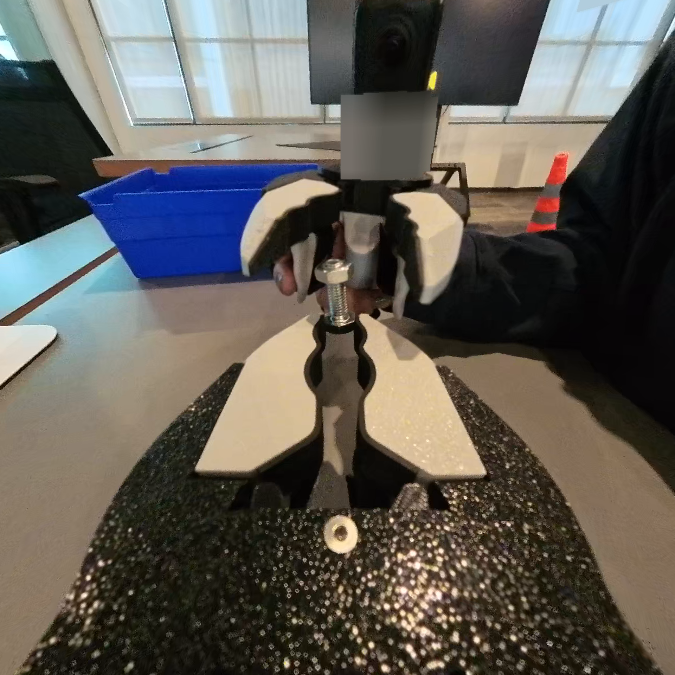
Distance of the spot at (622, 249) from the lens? Close to 21.8 centimetres.
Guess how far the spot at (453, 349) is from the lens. Close to 26.8 centimetres.
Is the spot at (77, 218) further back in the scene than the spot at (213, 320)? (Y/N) Y
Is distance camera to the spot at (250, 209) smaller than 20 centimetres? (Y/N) N
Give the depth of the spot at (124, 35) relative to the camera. Looks like 286.8 centimetres.
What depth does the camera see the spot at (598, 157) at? Looks like 23.4 centimetres.
